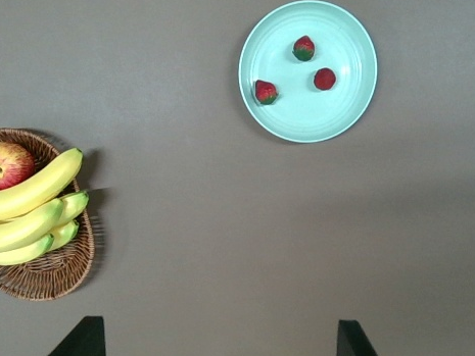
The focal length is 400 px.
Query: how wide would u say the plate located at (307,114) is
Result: approximately 19.8 cm
